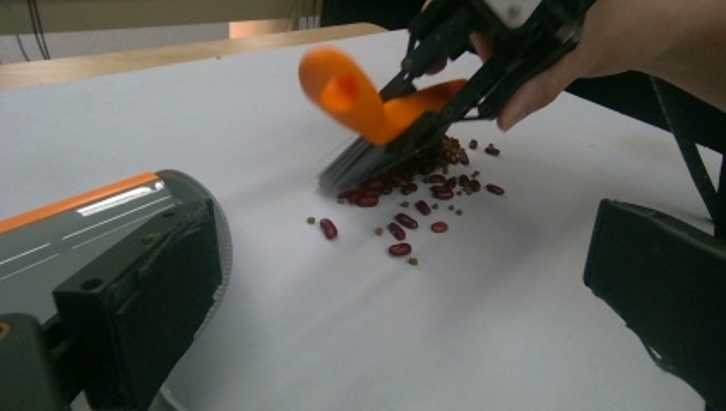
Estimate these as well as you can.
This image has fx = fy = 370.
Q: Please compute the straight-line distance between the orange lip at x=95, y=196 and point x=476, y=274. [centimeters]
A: Around 24.1 cm
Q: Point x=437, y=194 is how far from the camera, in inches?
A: Around 11.5 in
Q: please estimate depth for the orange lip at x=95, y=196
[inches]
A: Around 8.8 in
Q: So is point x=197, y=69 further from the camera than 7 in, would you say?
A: Yes
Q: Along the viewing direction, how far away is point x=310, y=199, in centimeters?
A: Around 26.5 cm
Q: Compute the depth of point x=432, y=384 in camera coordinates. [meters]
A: Around 0.177 m
